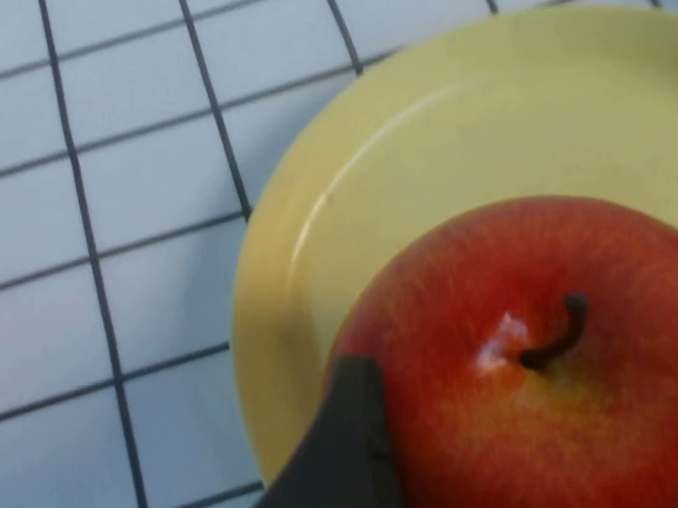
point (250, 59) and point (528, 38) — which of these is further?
point (250, 59)

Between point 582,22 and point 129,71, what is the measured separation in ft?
0.482

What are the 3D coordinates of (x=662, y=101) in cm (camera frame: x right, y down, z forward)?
(9.7, -4.6, 22.9)

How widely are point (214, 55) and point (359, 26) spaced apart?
50 mm

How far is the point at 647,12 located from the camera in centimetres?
22.3

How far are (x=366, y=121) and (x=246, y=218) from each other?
47mm

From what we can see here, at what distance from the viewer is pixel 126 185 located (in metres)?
0.237

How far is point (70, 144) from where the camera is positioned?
0.805 feet

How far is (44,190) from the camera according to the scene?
23.9 cm

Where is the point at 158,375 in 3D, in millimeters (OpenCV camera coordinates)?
(-51, 35, 210)

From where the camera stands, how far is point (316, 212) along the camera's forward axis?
0.727 ft

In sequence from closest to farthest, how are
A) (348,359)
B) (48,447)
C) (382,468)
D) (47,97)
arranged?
(382,468) → (348,359) → (48,447) → (47,97)

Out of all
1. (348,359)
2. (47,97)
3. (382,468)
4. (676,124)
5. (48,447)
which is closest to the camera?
(382,468)

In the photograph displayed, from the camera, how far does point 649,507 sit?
94 mm

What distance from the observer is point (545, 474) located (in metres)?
0.098

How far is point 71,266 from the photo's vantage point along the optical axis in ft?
0.744

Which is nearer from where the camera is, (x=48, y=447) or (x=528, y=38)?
(x=48, y=447)

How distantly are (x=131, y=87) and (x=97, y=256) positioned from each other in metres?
0.063

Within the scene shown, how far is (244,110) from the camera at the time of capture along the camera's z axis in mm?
245

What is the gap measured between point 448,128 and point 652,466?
5.93 inches

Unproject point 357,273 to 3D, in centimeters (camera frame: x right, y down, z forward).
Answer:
(0.5, 0.6, 21.6)

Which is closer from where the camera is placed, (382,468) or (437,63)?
(382,468)
